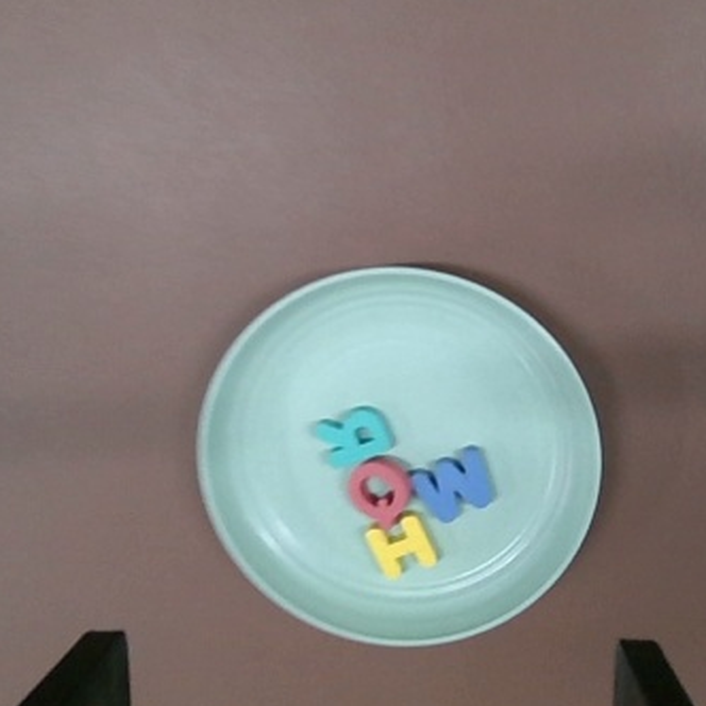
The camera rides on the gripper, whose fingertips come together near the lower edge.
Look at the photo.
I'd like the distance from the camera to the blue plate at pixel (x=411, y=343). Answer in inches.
The blue plate at pixel (x=411, y=343) sits about 16.4 inches away.
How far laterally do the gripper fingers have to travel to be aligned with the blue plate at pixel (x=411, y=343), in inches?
Something like 0.1 inches right.
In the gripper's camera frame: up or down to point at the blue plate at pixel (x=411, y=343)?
Go up.
